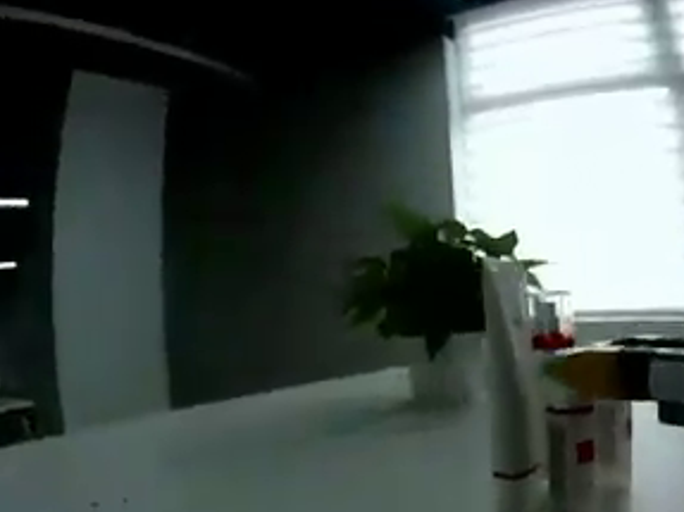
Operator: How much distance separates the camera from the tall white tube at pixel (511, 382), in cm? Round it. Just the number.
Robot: 32
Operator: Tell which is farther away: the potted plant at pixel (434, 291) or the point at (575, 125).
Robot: point at (575, 125)
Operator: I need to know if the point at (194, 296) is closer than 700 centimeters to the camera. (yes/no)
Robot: Yes
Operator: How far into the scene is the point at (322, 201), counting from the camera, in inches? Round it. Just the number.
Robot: 115
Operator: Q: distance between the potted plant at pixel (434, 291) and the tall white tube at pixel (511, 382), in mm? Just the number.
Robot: 540
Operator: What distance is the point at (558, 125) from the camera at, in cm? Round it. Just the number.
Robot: 227
